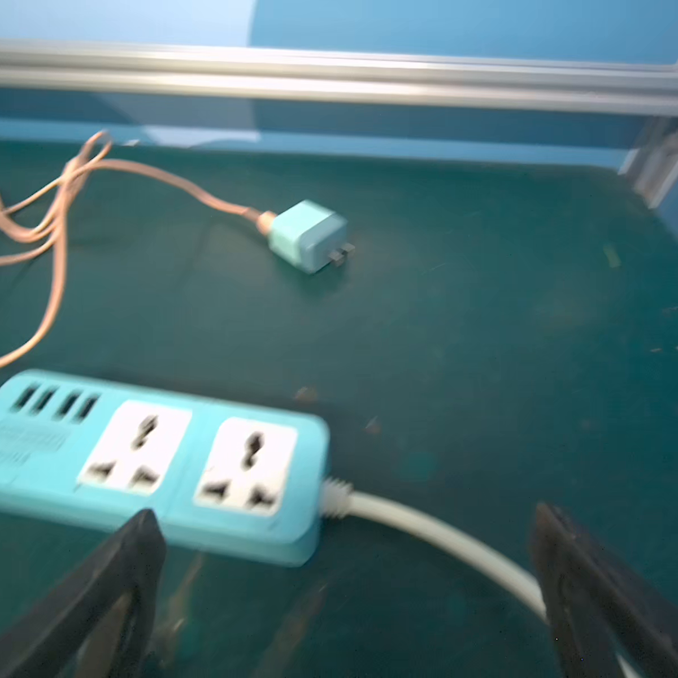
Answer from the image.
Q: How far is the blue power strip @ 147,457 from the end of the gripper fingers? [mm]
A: 107 mm
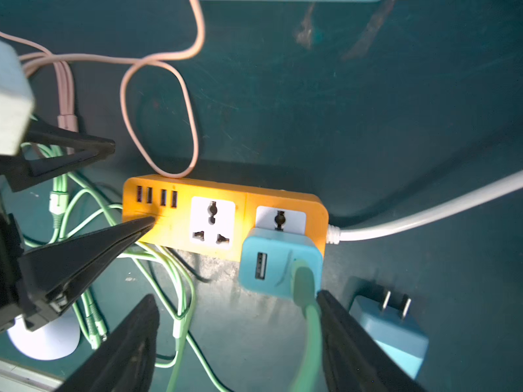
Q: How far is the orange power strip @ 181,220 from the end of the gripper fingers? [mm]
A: 89 mm
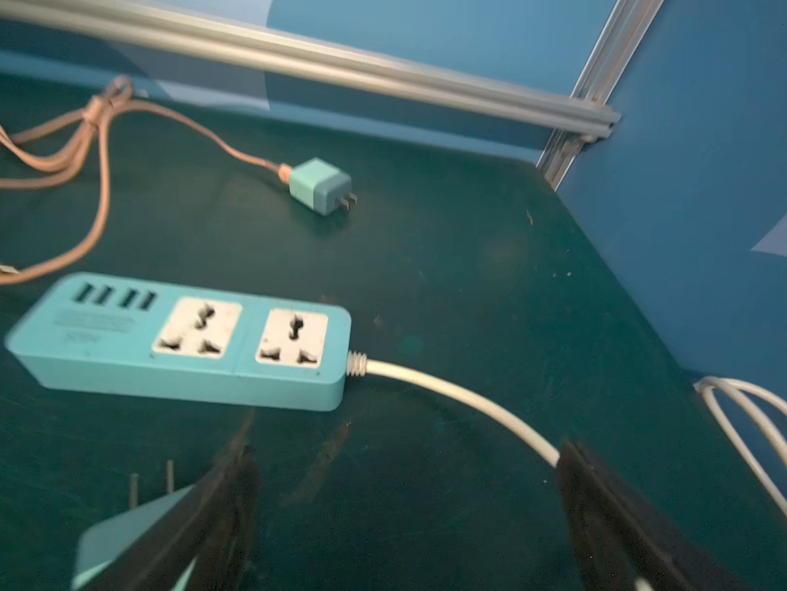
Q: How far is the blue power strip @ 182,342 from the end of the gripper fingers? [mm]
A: 144 mm
